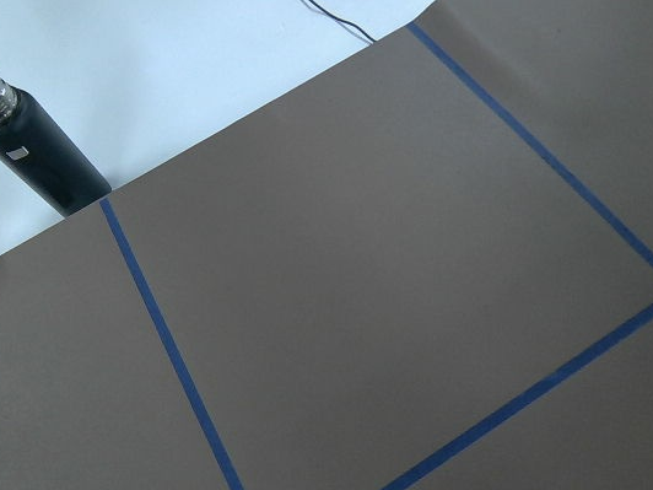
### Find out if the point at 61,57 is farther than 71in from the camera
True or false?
false

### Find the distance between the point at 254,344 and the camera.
about 52cm

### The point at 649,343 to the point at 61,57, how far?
about 88cm

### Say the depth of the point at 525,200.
about 55cm

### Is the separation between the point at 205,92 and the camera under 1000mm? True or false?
true

